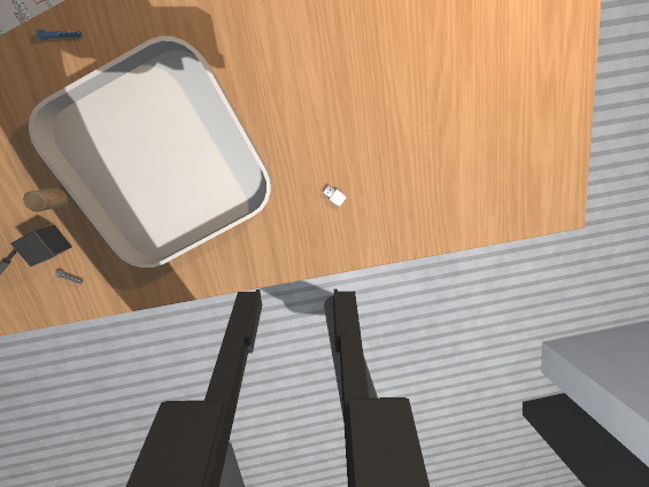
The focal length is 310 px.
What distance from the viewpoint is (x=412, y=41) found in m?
0.374

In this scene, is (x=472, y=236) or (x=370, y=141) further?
(x=472, y=236)

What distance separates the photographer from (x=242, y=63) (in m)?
0.366

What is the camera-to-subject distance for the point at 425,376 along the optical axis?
1.326 m

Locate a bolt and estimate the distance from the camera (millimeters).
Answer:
(58,35), 338 millimeters

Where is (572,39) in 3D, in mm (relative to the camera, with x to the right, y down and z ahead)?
(320, -262, 388)

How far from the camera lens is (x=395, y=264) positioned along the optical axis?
3.852ft

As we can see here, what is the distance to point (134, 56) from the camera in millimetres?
333

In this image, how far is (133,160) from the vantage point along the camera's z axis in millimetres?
382

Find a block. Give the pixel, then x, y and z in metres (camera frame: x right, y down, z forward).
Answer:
[41,245], at (-0.338, 0.003, 0.371)

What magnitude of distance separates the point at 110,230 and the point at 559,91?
0.613 meters

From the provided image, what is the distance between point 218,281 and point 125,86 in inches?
10.39

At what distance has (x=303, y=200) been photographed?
0.415m

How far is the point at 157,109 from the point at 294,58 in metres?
0.176

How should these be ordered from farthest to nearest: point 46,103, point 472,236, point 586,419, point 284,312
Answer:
point 586,419
point 284,312
point 472,236
point 46,103

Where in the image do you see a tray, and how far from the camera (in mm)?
(153, 152), 381 mm

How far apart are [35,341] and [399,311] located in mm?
1368

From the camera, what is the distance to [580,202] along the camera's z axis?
44.9cm

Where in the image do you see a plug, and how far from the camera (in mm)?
(334, 195), 409 mm

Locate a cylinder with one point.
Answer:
[47,199]

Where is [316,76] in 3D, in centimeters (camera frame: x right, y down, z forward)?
(-0.9, -20.5, 37.6)

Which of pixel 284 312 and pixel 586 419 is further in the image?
pixel 586 419
